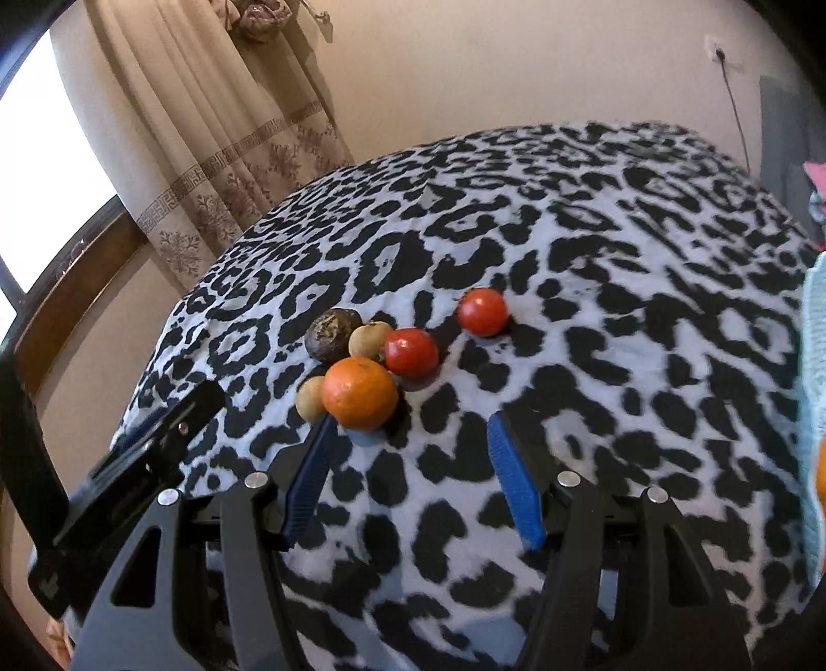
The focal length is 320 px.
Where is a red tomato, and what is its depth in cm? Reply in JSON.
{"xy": [411, 353], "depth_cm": 16.3}
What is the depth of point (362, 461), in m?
0.15
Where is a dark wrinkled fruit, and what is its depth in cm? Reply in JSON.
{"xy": [333, 335], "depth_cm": 19.5}
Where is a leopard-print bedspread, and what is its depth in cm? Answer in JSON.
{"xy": [593, 258], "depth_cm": 17.5}
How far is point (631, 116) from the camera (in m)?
0.65
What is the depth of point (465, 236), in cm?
23.1
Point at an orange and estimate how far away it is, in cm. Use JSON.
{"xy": [360, 394], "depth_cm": 14.6}
